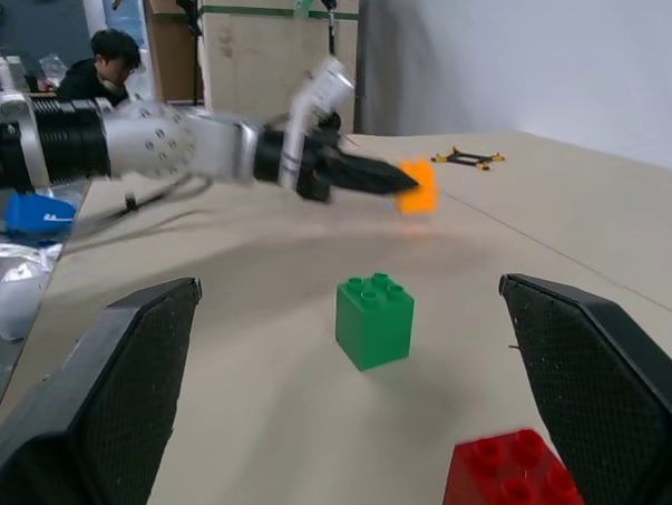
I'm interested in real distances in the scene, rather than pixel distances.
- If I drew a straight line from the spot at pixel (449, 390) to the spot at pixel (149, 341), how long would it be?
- about 188 millimetres
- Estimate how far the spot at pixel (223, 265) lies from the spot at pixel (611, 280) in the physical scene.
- about 308 millimetres
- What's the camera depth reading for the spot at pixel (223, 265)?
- about 344 millimetres
